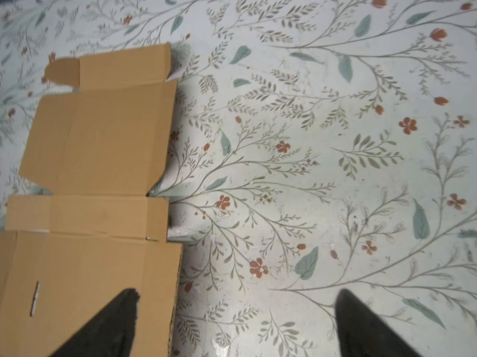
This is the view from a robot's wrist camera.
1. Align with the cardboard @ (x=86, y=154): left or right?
left
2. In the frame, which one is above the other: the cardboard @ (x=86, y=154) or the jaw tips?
the cardboard @ (x=86, y=154)
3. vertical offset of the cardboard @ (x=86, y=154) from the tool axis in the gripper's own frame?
down by 26 millimetres
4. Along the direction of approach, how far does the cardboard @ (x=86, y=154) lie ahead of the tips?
approx. 231 millimetres
